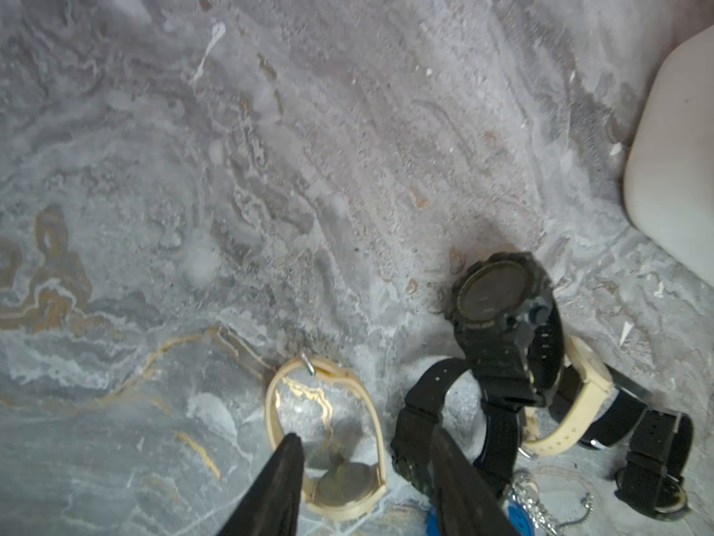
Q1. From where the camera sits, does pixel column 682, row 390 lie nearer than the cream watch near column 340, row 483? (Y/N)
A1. N

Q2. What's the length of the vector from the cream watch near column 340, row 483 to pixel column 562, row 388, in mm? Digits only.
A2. 145

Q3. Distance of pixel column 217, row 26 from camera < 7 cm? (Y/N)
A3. N

